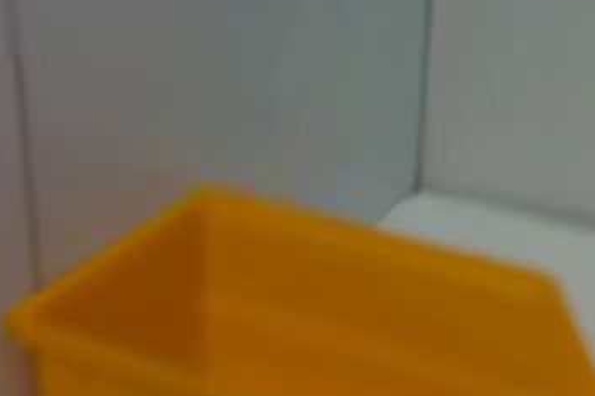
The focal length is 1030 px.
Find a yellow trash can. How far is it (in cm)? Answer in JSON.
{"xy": [296, 356], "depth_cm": 51.3}
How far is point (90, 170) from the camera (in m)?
0.440
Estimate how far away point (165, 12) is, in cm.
46.8
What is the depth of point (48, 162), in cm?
41.5
